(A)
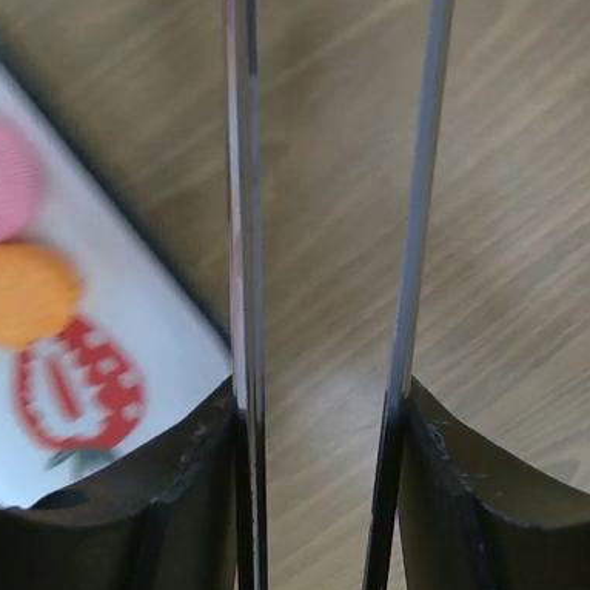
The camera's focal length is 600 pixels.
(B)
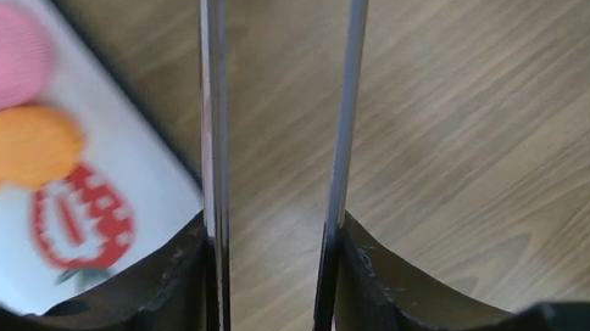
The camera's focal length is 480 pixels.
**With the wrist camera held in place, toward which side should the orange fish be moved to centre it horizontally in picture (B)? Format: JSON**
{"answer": "right"}

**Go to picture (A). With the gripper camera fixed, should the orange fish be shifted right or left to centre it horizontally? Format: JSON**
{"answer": "right"}

